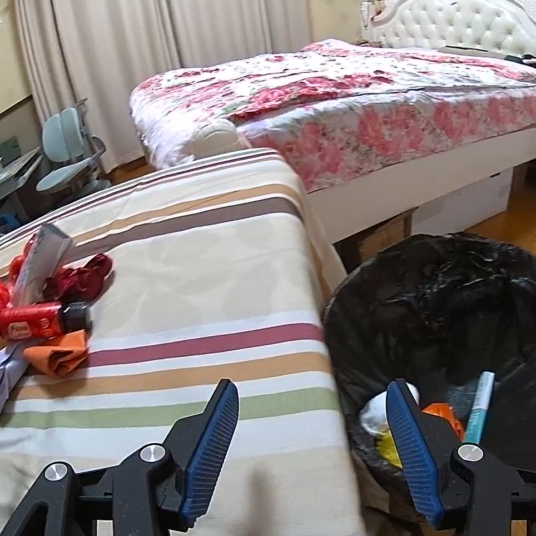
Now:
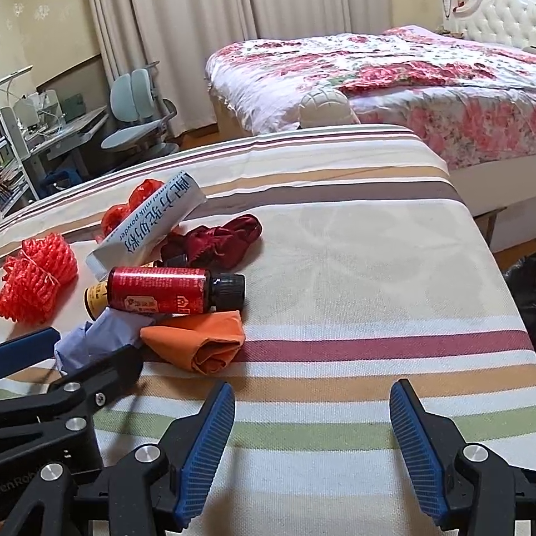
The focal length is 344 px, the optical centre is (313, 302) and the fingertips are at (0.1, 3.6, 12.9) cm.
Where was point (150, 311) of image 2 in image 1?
[27, 337]
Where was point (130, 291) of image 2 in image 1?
[11, 325]
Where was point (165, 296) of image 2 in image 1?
[34, 325]
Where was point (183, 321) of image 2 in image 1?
[52, 341]
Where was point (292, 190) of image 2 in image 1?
[150, 226]
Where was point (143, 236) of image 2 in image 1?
[24, 282]
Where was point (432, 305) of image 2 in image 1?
[226, 309]
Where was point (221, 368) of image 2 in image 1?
[67, 372]
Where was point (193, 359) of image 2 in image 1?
[48, 366]
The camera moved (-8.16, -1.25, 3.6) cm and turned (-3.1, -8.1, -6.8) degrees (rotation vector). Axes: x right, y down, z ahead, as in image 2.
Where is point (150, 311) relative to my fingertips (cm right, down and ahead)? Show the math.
Same point in image 1: (27, 337)
Lens distortion: too large to triangulate
Depth ≈ 15.4 cm
Right of the camera ≈ -7.9 cm
Down from the camera ≈ 0.4 cm
Offset = (right, down, depth) − fingertips = (-7.9, 0.4, 15.4) − (0.1, 3.6, 12.9) = (-8.0, -3.2, 2.5) cm
Would closing now pinch that exact spot? no
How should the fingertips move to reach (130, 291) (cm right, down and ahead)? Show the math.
Same point in image 1: (11, 325)
Lens distortion: too large to triangulate
Depth ≈ 14.9 cm
Right of the camera ≈ -8.8 cm
Down from the camera ≈ -0.5 cm
Offset = (right, down, depth) − fingertips = (-8.8, -0.5, 14.9) − (0.1, 3.6, 12.9) = (-8.9, -4.1, 2.0) cm
Would closing now pinch that exact spot? no
